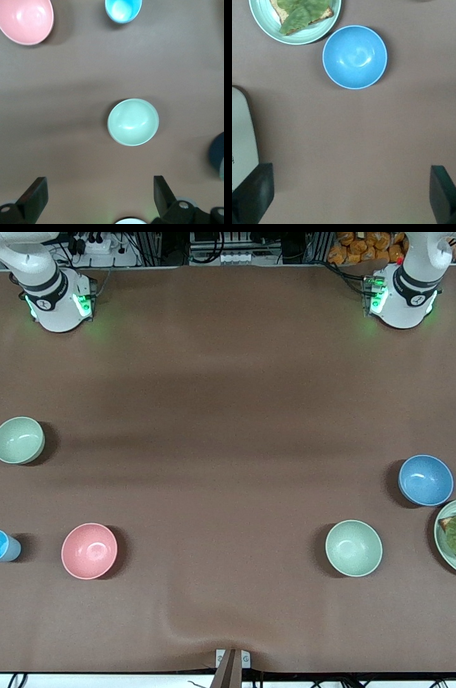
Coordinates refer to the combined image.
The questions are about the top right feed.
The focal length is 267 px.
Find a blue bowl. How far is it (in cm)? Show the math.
Pixel: (354, 56)
Edges: (322, 57), (387, 57)
Size in pixels = 387 - 322 = 65 px
Actual size: about 13.8 cm
Depth = focal length * actual size / size in pixels = 267 * 13.8 / 65 = 56.7 cm
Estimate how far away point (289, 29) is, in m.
0.565
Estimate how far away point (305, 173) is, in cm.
66.9
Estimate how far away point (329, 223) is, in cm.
69.4
